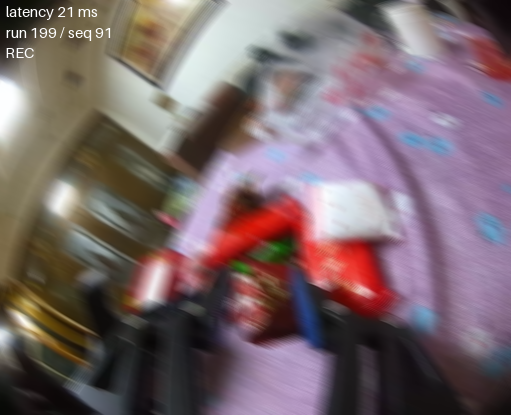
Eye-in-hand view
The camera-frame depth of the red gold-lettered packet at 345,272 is 4.5 inches.
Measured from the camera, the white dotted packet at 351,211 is 4.7 inches away.
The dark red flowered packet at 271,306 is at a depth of 4.2 inches.
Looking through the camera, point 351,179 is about 6.6 inches away.
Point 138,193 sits 104.0 inches from the camera.
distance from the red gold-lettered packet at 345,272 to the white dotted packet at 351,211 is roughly 1.6 inches
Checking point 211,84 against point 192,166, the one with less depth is point 192,166.
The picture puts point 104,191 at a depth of 88.7 inches.
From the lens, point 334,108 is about 8.0 inches away.
